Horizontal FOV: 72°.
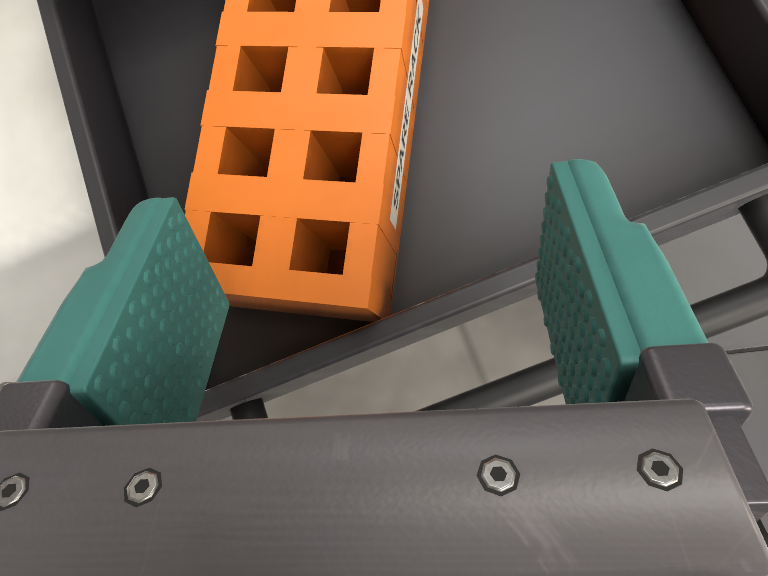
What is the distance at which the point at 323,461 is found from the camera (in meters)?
0.065

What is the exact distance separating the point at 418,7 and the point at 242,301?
0.126 meters

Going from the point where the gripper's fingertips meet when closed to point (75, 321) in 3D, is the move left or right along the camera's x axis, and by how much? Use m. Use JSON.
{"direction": "left", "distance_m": 0.052}

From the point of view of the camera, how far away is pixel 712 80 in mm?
200

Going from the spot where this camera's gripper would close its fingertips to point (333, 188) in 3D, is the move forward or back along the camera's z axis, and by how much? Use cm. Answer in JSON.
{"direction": "forward", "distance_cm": 3.8}

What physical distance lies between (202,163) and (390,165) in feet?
0.208

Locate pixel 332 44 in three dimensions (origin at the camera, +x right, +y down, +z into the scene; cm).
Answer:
(-1.7, -8.2, 17.8)

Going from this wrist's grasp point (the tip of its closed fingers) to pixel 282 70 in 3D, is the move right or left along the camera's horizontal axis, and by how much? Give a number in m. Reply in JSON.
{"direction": "left", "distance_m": 0.034}

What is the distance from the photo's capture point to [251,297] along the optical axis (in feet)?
0.559

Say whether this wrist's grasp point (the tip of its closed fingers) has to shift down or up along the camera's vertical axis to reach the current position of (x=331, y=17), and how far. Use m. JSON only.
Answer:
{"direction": "up", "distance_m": 0.080}

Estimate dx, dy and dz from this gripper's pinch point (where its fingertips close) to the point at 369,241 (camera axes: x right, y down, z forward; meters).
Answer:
(-0.001, -0.003, 0.033)

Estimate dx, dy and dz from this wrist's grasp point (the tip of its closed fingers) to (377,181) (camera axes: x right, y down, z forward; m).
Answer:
(0.002, -0.022, 0.036)

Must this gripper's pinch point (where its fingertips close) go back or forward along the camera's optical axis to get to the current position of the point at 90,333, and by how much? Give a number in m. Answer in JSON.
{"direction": "back", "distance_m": 0.037}

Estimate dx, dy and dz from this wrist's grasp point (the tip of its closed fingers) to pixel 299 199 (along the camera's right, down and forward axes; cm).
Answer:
(-2.3, -1.7, 3.9)

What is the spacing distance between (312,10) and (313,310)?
0.103 m

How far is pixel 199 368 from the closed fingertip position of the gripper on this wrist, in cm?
5.1

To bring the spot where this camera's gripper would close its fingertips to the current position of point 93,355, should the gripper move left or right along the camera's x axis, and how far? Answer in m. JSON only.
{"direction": "left", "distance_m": 0.046}

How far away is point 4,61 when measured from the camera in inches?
10.66

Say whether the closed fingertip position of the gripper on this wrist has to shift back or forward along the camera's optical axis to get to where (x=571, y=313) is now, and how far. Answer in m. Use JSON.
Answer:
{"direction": "back", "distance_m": 0.030}

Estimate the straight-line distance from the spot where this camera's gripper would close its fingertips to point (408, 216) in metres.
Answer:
0.082
